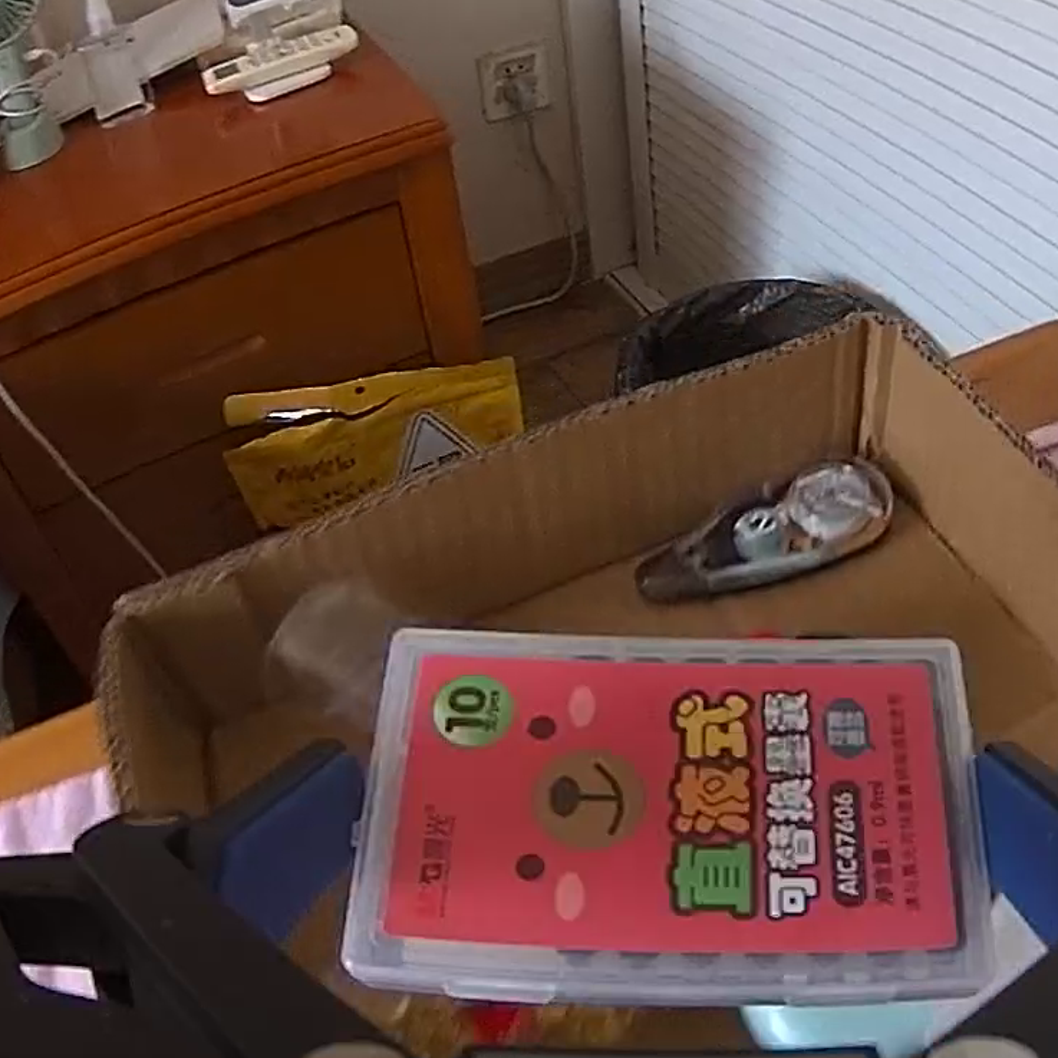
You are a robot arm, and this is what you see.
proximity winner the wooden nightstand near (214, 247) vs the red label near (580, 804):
the red label
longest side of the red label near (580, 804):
2.9 inches
